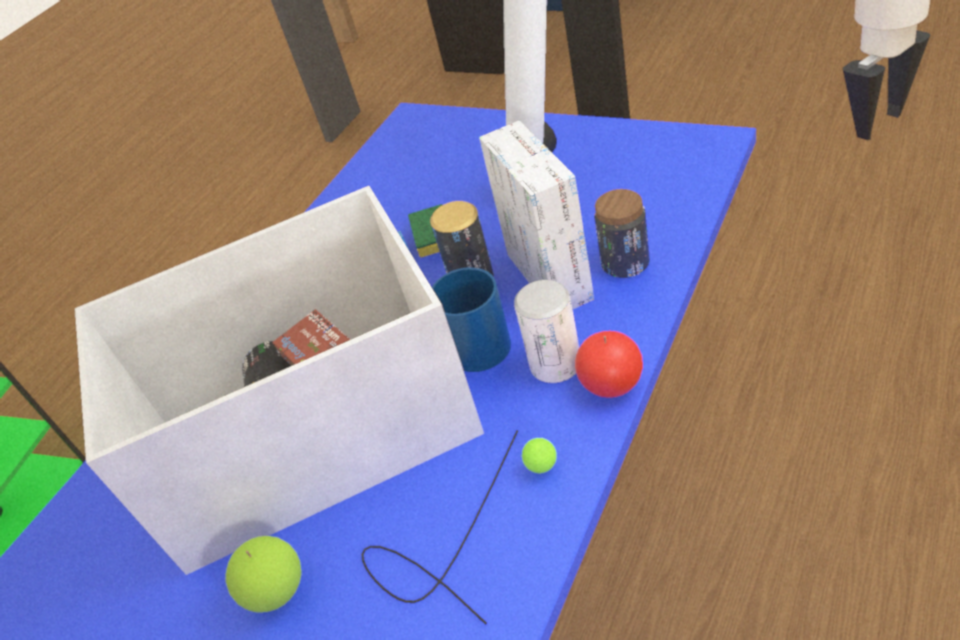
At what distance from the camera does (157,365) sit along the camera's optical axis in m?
1.098

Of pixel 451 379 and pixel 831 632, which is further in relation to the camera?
pixel 831 632

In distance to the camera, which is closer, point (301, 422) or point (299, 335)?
point (301, 422)

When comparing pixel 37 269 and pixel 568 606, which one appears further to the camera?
pixel 37 269

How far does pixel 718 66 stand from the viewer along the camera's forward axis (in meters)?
3.213

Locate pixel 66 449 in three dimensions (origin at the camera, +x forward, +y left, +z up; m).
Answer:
(2.478, 1.204, -0.377)

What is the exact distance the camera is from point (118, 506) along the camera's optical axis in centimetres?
107.2

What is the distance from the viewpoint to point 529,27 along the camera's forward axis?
42.81 inches

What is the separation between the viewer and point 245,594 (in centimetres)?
87.7

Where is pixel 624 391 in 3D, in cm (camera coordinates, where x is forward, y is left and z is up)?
(100.2, -17.0, -8.4)

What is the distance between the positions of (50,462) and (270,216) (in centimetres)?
114.2

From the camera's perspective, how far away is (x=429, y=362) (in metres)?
0.927

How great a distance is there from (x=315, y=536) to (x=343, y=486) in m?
0.064

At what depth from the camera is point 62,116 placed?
13.488 ft

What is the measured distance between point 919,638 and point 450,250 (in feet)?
4.008

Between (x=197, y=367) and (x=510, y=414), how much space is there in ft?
1.383

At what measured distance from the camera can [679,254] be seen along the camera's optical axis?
3.894 ft
